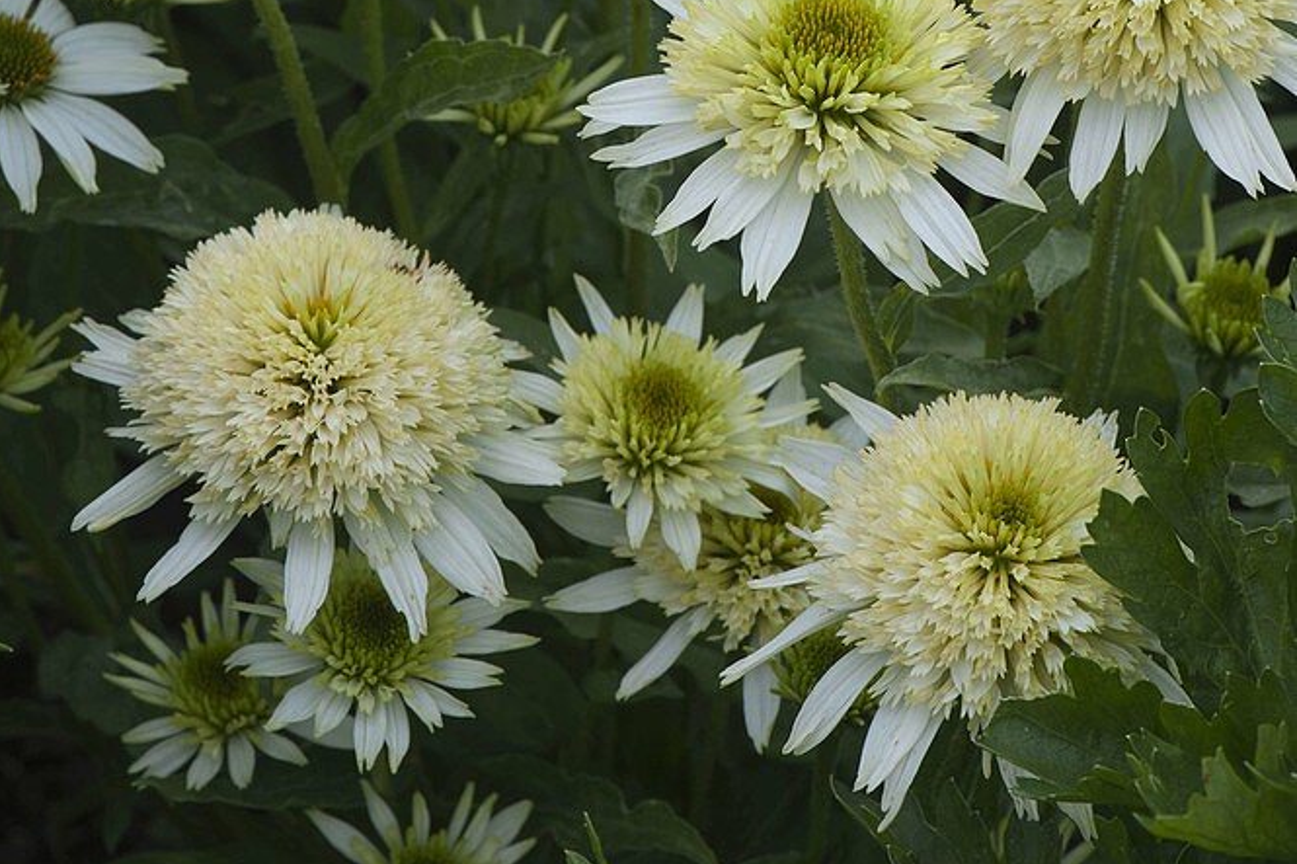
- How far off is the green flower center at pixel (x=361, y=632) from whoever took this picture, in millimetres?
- around 703 millimetres
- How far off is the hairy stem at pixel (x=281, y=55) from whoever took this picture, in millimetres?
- around 731 millimetres
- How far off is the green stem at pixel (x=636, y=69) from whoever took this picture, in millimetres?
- around 739 millimetres
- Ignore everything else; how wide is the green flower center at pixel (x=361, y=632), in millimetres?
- around 24 millimetres
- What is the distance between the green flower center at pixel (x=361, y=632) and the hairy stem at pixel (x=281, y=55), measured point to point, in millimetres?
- around 112 millimetres
